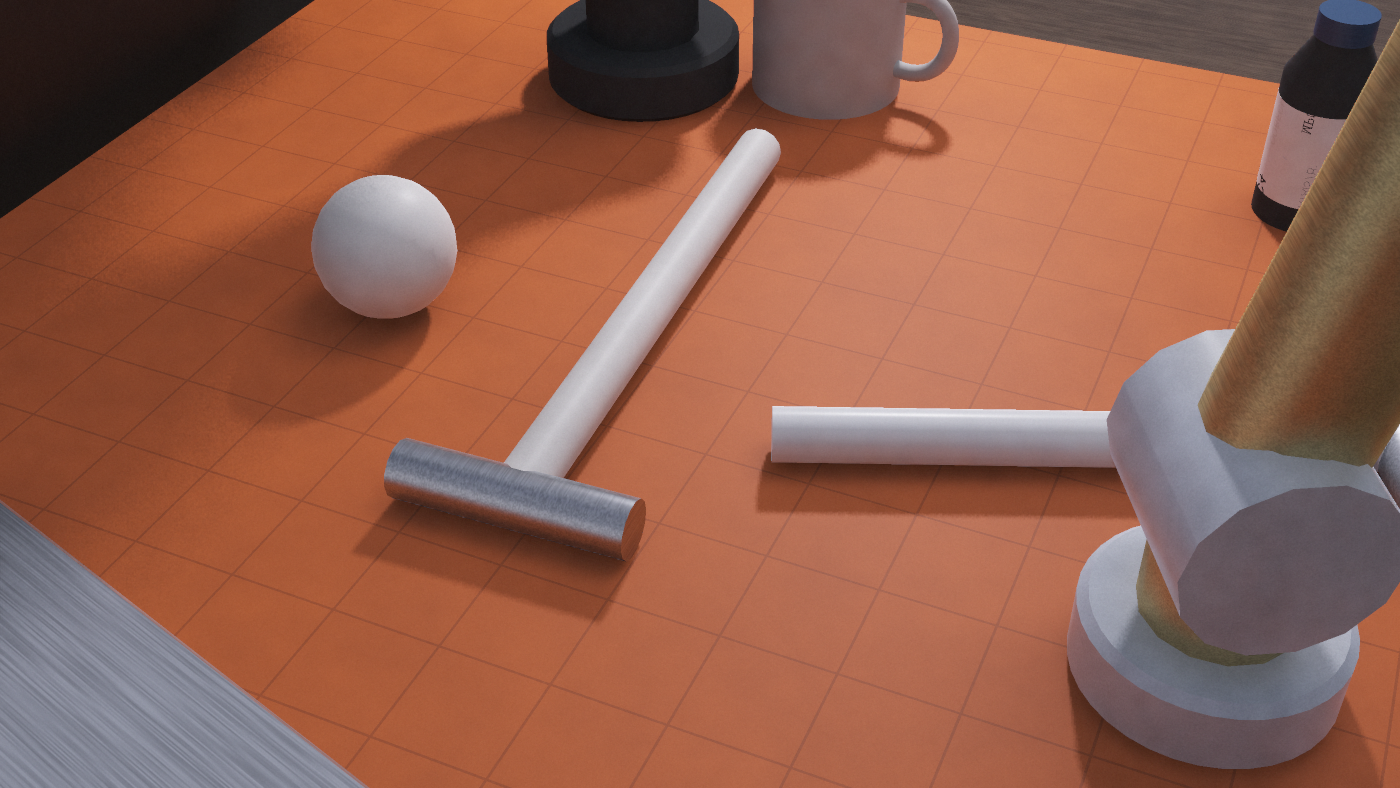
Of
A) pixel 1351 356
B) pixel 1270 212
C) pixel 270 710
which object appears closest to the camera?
pixel 1351 356

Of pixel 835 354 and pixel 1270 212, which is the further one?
pixel 1270 212

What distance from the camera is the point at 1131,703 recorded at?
0.596m

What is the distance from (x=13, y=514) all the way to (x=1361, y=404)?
529mm

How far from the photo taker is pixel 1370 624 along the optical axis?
2.149ft

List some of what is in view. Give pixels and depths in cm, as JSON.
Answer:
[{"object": "ball", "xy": [384, 246], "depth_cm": 77.2}, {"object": "bottle", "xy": [1314, 106], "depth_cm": 83.5}]

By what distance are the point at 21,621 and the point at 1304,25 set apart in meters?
2.427

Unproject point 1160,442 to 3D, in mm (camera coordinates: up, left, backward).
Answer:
(-17, -160, -569)

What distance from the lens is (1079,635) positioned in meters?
0.617

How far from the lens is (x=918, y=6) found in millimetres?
2678

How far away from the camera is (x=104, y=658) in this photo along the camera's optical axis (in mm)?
627

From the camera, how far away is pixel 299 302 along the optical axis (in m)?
0.831

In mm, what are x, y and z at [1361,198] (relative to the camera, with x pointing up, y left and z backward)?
(58, -198, -490)

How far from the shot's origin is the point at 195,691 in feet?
2.013

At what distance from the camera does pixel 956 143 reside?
0.955 meters

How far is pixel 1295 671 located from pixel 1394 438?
6.60 inches

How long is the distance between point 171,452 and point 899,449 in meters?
0.327

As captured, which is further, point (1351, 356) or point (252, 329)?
point (252, 329)
